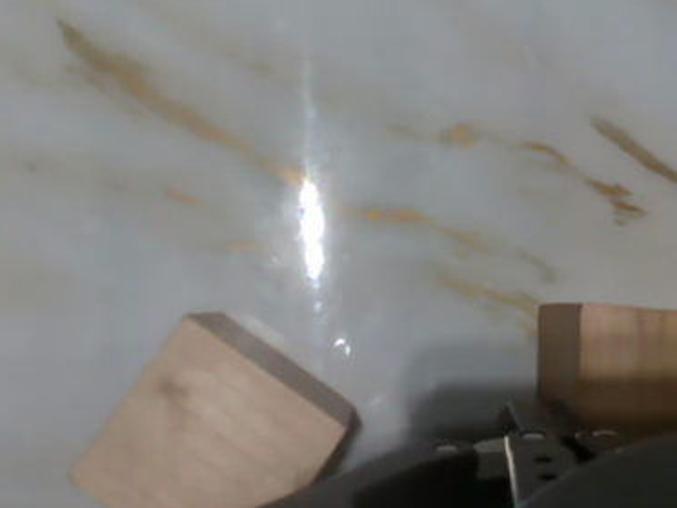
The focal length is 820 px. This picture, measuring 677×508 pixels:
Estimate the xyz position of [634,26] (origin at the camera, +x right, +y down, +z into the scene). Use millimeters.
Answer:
(95, -73, 258)

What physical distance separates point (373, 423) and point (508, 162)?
0.09m

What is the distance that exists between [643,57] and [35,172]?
0.20m

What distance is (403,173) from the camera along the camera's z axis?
10.14 inches

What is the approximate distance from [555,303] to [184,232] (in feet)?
0.38

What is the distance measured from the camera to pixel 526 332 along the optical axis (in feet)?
0.83

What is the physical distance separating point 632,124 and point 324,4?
0.10 m

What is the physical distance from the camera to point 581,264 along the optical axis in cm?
25.4

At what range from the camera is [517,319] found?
25.3 centimetres

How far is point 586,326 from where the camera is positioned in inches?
8.07

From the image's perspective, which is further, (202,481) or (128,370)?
(128,370)

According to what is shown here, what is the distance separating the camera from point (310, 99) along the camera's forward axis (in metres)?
0.26

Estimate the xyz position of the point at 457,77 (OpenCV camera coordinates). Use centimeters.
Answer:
(3.8, -5.6, 25.9)

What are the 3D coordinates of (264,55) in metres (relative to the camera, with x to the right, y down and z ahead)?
(-0.023, -0.063, 0.261)

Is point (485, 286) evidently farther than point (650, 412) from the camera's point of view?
Yes

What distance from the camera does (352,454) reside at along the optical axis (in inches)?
9.92

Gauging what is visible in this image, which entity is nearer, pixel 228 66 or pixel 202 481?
pixel 202 481

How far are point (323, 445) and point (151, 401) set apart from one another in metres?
0.04

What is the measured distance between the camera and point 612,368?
0.670 feet

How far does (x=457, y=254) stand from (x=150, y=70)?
0.11 meters

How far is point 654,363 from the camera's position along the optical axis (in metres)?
0.20
